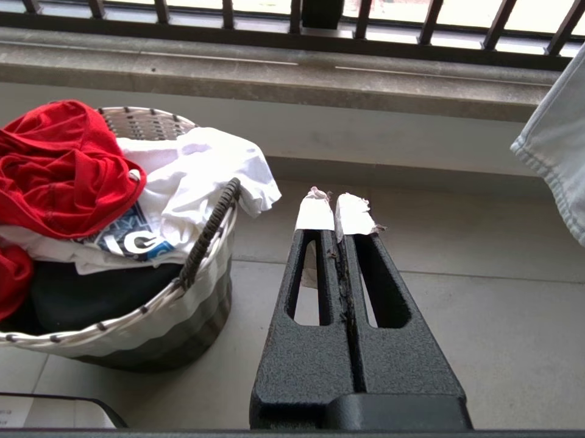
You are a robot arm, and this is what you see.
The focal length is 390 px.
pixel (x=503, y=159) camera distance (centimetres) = 87.9
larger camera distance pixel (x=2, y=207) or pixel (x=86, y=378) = pixel (x=86, y=378)
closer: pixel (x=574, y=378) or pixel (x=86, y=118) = pixel (x=86, y=118)
